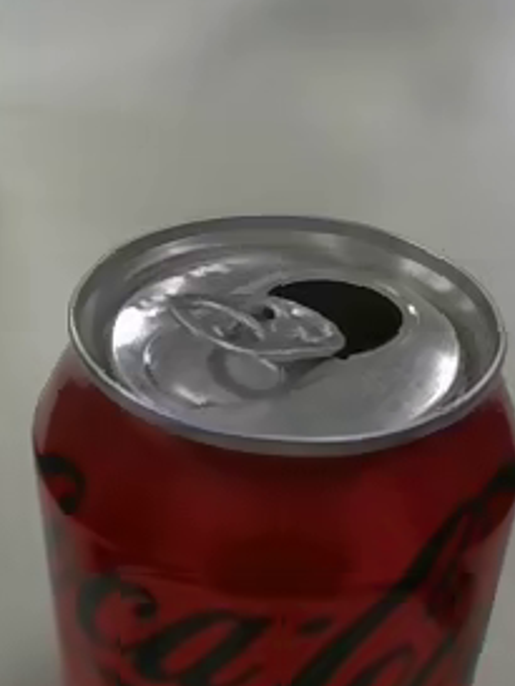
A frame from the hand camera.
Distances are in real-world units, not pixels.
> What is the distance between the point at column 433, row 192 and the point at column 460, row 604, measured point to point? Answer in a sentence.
The 3D distance between the point at column 433, row 192 and the point at column 460, row 604 comes to 35.9 cm.
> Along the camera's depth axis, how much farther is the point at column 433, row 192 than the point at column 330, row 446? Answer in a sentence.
Seen from the camera, the point at column 433, row 192 lies further off than the point at column 330, row 446 by about 35.6 cm.
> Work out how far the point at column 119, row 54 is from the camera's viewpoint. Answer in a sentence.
The distance between the lens and the point at column 119, row 54 is 61.9 cm.
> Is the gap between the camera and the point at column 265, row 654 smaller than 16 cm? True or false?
true
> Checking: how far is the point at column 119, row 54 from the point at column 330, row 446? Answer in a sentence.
A string stretched from the point at column 119, row 54 to the point at column 330, row 446 would measure 55.6 cm.
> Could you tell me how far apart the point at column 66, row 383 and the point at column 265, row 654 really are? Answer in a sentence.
Between the point at column 66, row 383 and the point at column 265, row 654, the distance is 4.0 cm.
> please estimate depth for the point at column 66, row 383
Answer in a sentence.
The depth of the point at column 66, row 383 is 12.1 cm.
